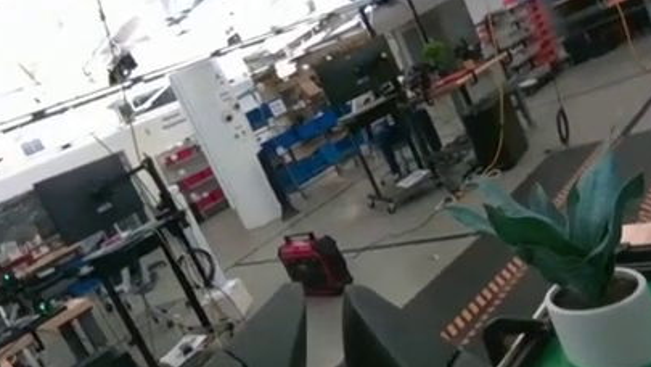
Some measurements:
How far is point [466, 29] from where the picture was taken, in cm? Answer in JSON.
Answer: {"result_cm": 554.9}
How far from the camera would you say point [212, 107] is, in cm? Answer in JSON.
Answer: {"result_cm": 535.9}
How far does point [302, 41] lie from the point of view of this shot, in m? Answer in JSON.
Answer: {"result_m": 5.647}
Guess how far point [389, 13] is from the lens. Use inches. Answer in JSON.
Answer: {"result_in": 219.0}
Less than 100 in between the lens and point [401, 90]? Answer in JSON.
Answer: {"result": false}
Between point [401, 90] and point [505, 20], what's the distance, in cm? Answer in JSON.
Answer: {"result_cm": 150.6}
